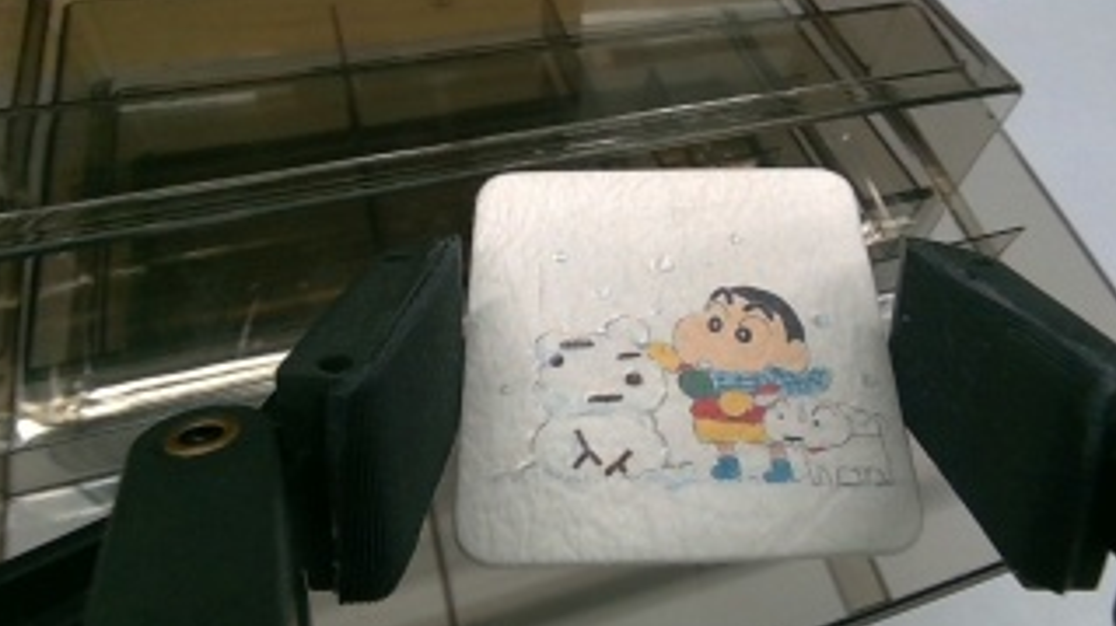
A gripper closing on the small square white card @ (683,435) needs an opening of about 0.05 meters.
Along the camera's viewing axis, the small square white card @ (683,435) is 0.09 meters out.
